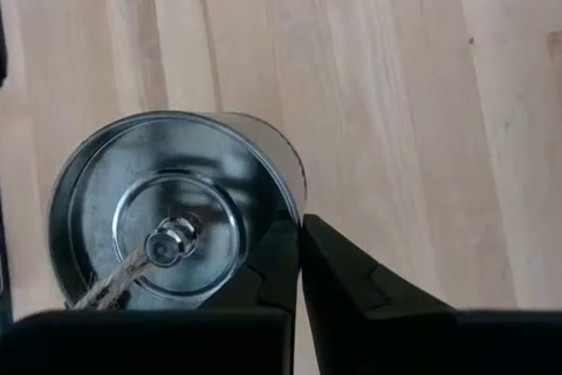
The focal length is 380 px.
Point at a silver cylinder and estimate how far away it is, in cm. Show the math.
Location: (204, 169)
Edge pixels: (49, 210), (302, 210)
Span in the image = 302 - 49 = 253 px
Actual span ≈ 7.7 cm
Distance = focal length · actual span / span in the image = 380 · 7.7 / 253 = 11.6 cm
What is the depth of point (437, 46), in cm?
27.1
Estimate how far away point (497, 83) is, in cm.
26.1
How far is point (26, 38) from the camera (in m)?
0.360
